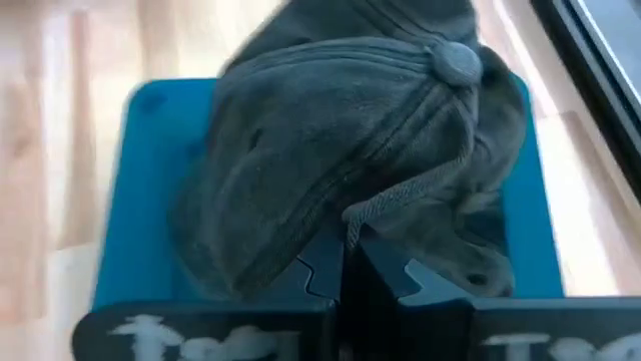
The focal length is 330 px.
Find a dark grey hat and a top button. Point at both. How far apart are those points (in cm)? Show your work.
Dark grey hat: pixel (331, 140), depth ≈ 9.8 cm
Top button: pixel (453, 61), depth ≈ 9.8 cm
Gap across the image ≈ 4.4 cm
Depth gap = 9.8 - 9.8 = 0.0 cm
Straight-line distance = sqrt(gap across the image^2 + depth gap^2) = sqrt(4.4^2 + 0.0^2) = 4.4 cm
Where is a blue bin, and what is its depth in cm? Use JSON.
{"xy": [150, 110], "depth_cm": 23.6}
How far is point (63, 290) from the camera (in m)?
0.260
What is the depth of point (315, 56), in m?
0.113
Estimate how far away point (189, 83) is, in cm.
24.0
